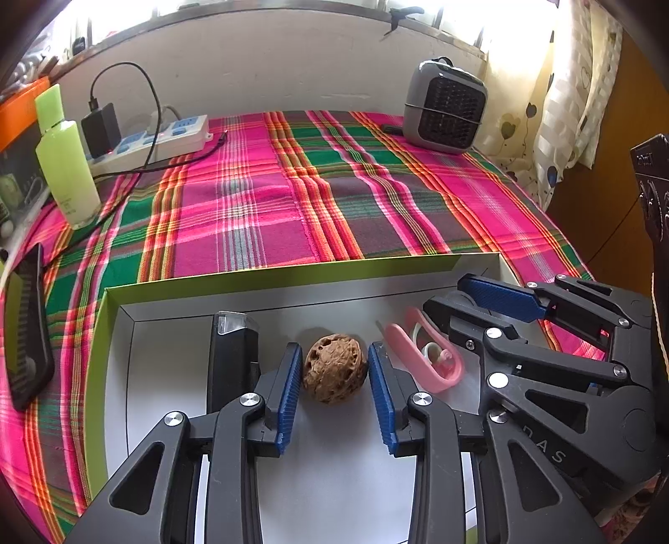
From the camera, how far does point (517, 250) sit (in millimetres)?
211

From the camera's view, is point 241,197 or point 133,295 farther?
point 241,197

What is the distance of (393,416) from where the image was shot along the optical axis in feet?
0.233

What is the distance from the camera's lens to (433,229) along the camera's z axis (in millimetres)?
203

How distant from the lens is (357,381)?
106mm

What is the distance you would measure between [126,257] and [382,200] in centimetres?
21.9

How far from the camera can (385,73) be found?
38.9 cm

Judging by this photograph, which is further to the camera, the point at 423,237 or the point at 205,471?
the point at 423,237

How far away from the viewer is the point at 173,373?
0.111 metres

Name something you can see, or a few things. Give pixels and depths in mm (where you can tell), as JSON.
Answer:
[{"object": "shallow green-rimmed box", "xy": [268, 279], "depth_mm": 120}, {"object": "walnut", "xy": [335, 368], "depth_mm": 99}, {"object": "clear cap", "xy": [231, 323]}]

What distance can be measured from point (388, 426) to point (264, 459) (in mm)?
66

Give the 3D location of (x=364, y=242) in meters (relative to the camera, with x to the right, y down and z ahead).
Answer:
(0.022, -0.030, 0.183)

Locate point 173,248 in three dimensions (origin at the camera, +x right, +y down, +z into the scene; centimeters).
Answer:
(-11.5, -2.5, 15.8)

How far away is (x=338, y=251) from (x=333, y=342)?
79mm

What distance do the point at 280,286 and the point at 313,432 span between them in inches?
2.89

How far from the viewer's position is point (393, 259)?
129mm

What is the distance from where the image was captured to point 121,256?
0.484 feet

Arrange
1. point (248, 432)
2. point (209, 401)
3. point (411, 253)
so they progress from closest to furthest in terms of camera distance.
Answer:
point (248, 432) → point (209, 401) → point (411, 253)
